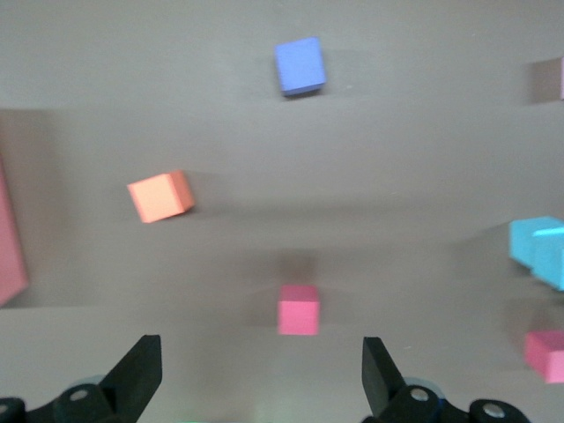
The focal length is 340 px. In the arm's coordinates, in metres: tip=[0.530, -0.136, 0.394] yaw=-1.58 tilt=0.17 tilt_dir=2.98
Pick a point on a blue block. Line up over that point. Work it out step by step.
Blue block: at (298, 57)
Spot straight below the gripper: (284, 190)
Error right in the picture: about 0.024 m
Error up in the picture: about 0.187 m
Picture right, in the arm's axes = (cos(yaw), sin(yaw)) = (cos(-1.58), sin(-1.58)) = (-0.009, -1.000)
Picture up, in the arm's axes = (-sin(yaw), cos(yaw)) = (1.000, -0.009)
Move = error right * picture right + error up * picture up = 0.024 * (-0.009, -1.000) + 0.187 * (1.000, -0.009) = (0.187, -0.026) m
New position = tip + move = (0.530, -0.136) + (0.187, -0.026) = (0.717, -0.162) m
Length of the move = sqrt(0.187^2 + (-0.026)^2) = 0.189 m
Lined up to begin with (within 0.02 m)? 0.189 >= 0.02, so no
